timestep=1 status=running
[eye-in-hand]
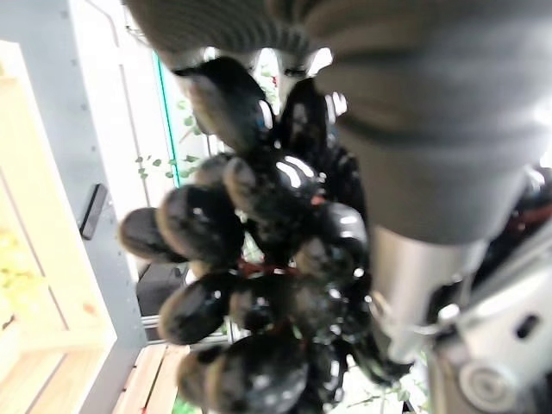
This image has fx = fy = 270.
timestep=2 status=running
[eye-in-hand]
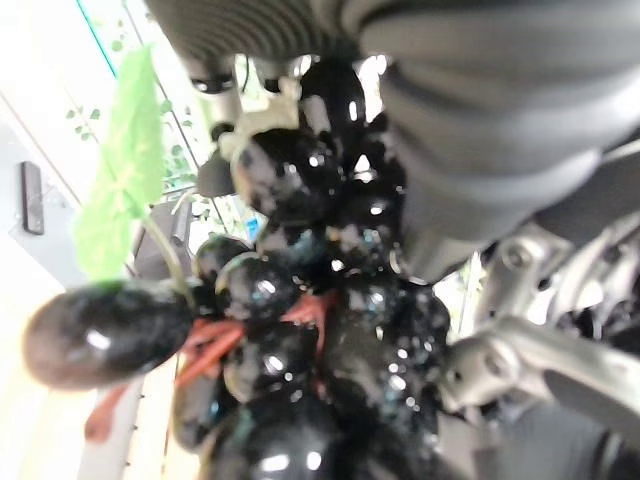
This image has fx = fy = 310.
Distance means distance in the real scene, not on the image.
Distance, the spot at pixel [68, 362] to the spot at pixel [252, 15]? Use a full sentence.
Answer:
The segment joining the spot at pixel [68, 362] and the spot at pixel [252, 15] has a length of 95mm.
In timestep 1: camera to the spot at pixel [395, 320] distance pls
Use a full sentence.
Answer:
The depth of the spot at pixel [395, 320] is 76mm.
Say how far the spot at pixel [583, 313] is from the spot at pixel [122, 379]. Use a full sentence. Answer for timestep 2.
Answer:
Measured point to point, the spot at pixel [583, 313] and the spot at pixel [122, 379] are 151mm apart.
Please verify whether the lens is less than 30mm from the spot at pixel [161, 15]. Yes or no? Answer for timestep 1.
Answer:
No
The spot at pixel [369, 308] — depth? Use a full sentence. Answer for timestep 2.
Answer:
Looking through the camera, the spot at pixel [369, 308] is about 97mm away.
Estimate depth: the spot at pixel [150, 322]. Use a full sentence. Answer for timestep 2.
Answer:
From where the picture was taken, the spot at pixel [150, 322] is about 87mm away.
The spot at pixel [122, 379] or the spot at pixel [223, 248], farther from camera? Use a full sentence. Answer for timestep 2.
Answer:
Of the spot at pixel [122, 379] and the spot at pixel [223, 248], the one with the larger depth is the spot at pixel [223, 248].
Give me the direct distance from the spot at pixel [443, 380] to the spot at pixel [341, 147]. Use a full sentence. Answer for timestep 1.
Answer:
The actual distance between the spot at pixel [443, 380] and the spot at pixel [341, 147] is close to 85mm.
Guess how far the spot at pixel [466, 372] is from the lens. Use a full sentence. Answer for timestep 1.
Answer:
The distance between the camera and the spot at pixel [466, 372] comes out to 82mm.
